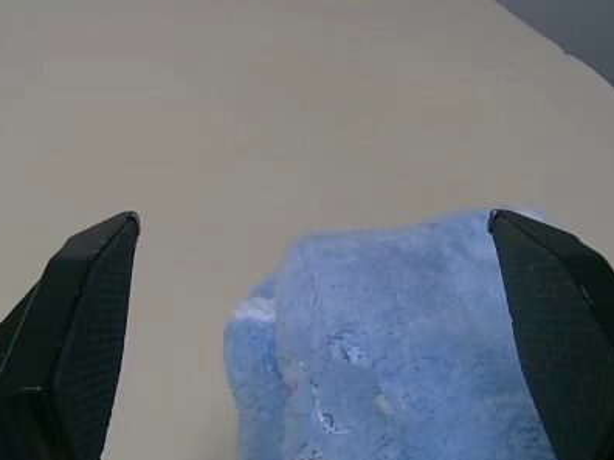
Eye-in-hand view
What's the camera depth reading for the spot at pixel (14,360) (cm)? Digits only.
7.9

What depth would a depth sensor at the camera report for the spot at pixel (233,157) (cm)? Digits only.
36.9

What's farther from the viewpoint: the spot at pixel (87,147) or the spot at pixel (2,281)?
spot at pixel (87,147)

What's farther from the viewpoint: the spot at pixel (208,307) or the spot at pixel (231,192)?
spot at pixel (231,192)

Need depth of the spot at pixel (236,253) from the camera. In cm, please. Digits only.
30.4

